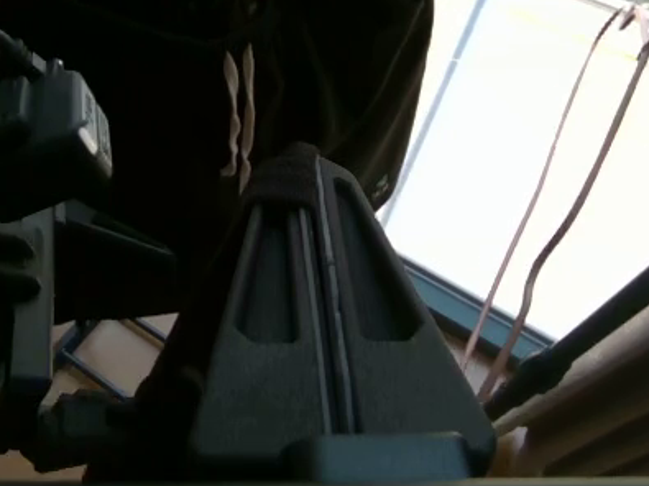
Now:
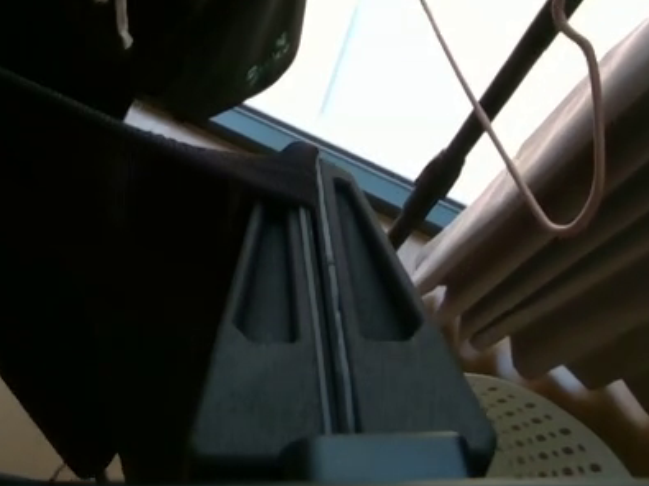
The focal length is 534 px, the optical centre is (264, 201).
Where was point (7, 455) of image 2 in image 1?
out of view
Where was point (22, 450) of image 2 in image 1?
out of view
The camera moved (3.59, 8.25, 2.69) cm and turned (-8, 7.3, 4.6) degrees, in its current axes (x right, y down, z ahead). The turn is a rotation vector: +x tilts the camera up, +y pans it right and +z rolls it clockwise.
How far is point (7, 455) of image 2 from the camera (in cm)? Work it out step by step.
Match in image 1: out of view, so can't triangulate
Estimated depth ≈ 105.0 cm
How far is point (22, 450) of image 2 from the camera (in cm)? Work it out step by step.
Match in image 1: out of view, so can't triangulate
Estimated depth ≈ 106.1 cm
